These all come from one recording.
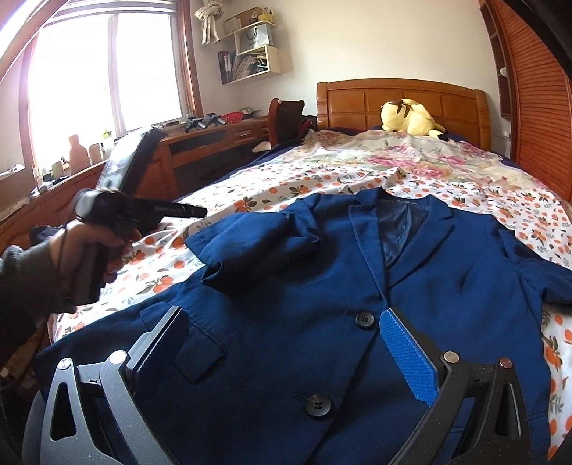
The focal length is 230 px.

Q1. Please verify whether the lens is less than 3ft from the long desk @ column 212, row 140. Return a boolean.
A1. False

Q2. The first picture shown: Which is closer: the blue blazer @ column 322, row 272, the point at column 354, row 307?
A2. The point at column 354, row 307

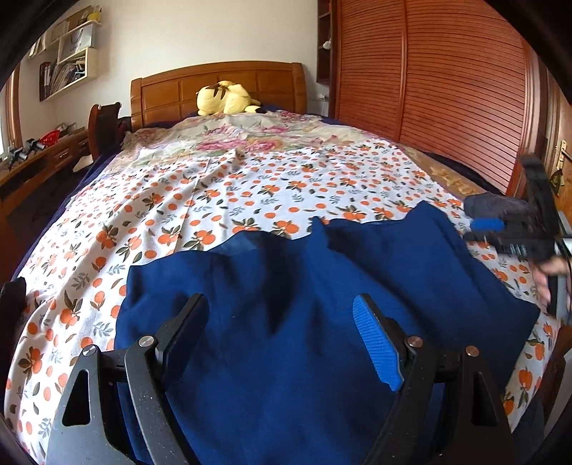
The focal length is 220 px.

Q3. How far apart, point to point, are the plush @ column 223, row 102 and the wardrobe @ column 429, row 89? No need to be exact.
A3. About 4ft

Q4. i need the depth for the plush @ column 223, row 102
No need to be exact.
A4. About 4ft

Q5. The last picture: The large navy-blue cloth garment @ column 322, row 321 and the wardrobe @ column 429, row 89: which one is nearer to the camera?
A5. The large navy-blue cloth garment

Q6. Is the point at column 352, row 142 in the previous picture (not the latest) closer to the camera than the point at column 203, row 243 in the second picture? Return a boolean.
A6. False

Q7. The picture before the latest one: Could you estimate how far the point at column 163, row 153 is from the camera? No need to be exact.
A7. About 4ft

